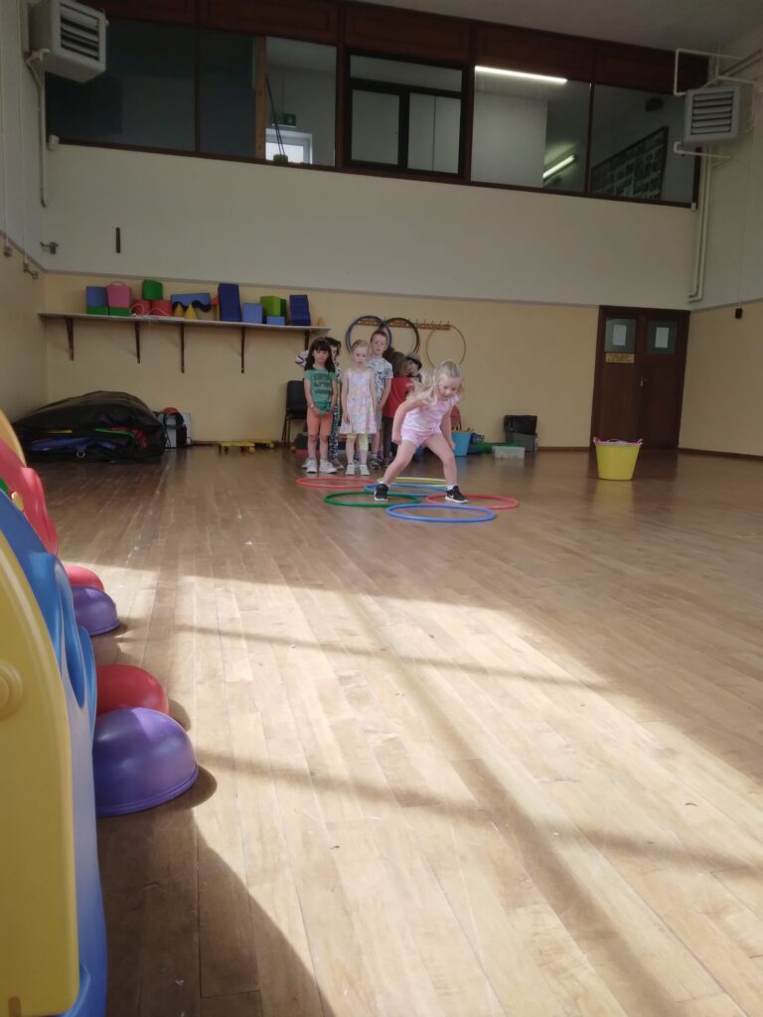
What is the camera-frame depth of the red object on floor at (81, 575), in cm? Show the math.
Edges: (63, 565), (103, 590)
Actual span across the line of sight ~ 15.5 cm
Span in the image = sqrt((103 - 63)**2 + (590 - 565)**2) = 47 px
Focal length ~ 730 px
Distance = focal length * actual span / span in the image = 730 * 15.5 / 47 = 240.7 cm
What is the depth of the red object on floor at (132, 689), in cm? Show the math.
Edges: (97, 693), (166, 693)
Actual span across the line of sight ~ 14.6 cm
Span in the image = 166 - 97 = 69 px
Distance = focal length * actual span / span in the image = 730 * 14.6 / 69 = 154.5 cm
